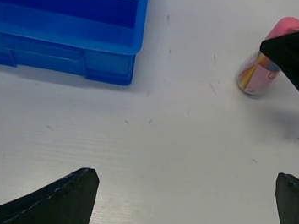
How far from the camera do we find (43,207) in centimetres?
10.4

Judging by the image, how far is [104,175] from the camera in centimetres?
38.5

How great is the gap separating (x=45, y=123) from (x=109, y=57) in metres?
0.108

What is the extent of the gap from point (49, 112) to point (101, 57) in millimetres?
92

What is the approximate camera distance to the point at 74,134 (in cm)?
40.0

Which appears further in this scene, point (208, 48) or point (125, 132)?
point (208, 48)

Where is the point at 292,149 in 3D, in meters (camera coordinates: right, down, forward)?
(0.194, 0.050, 0.426)

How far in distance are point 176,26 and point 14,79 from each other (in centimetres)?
21.9

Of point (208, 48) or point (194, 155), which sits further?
point (208, 48)

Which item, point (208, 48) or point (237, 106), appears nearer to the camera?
point (237, 106)

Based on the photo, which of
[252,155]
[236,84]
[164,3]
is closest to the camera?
[252,155]

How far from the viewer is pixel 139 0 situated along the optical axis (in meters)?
0.381

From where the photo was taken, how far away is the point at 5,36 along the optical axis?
365 millimetres

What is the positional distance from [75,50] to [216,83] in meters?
0.190

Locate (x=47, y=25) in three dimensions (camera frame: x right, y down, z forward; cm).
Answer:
(-12.5, -10.8, 44.8)

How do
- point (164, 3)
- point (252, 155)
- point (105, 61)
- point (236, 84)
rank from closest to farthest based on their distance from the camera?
point (105, 61), point (252, 155), point (236, 84), point (164, 3)

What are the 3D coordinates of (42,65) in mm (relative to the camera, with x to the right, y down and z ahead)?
(-124, -54, 418)

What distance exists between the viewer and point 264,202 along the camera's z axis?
0.393 m

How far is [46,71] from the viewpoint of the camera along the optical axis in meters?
0.426

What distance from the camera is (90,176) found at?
149 mm

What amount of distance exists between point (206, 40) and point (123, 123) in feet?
0.567

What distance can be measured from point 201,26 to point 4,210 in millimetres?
429

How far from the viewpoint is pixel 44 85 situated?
1.373 ft
